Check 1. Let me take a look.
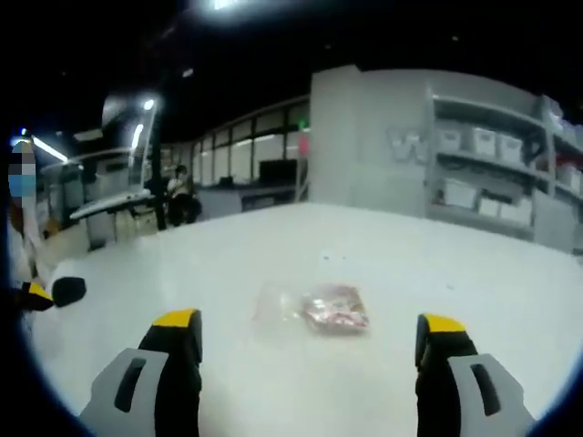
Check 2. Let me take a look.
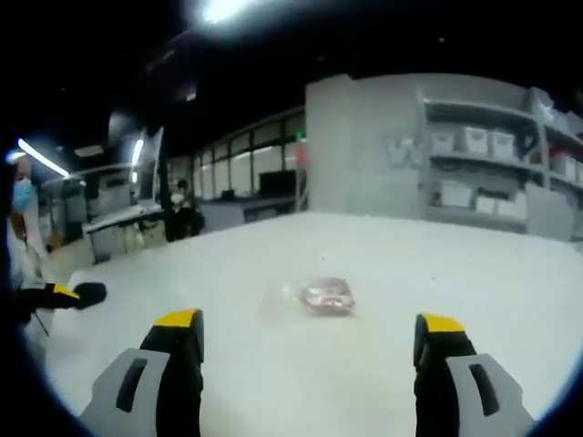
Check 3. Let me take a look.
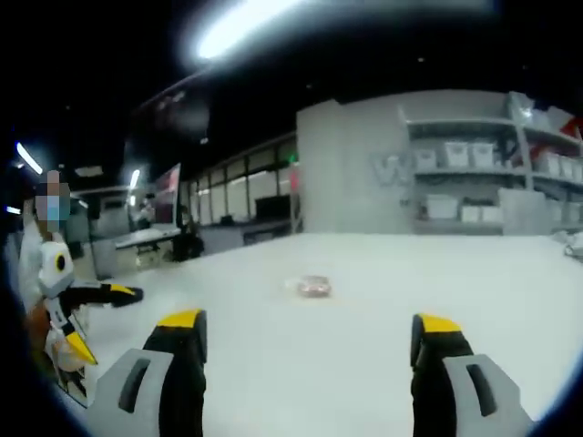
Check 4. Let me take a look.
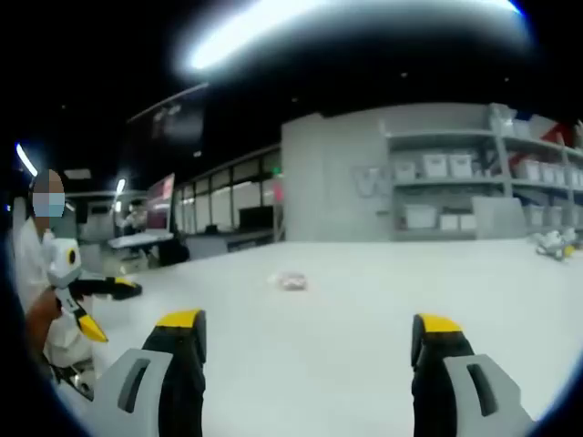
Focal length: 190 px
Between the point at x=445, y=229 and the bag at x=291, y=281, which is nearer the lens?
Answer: Closer: the bag at x=291, y=281
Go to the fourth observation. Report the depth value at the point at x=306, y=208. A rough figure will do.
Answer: The camera is 330 centimeters from the point at x=306, y=208.
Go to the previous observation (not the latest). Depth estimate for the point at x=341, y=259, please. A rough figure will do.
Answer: Roughly 62 centimeters.
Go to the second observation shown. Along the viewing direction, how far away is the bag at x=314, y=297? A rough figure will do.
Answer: The camera is 25 centimeters from the bag at x=314, y=297.
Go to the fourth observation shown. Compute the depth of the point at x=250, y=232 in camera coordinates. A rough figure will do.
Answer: Around 286 centimeters.
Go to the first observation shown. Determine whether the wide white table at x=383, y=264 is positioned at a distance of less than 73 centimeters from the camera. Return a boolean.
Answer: True
